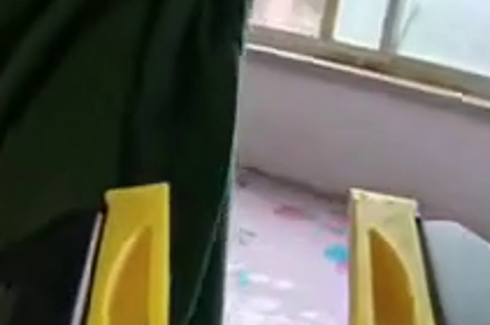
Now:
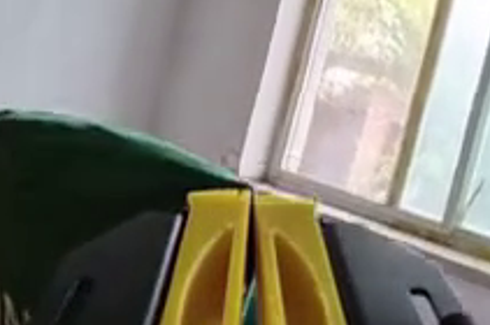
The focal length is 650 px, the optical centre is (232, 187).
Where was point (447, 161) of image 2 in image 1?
out of view
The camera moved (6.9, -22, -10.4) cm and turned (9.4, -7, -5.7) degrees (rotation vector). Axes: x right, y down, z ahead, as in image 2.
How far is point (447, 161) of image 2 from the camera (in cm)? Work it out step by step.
In image 1: out of view, so can't triangulate
Estimated depth ≈ 293.5 cm
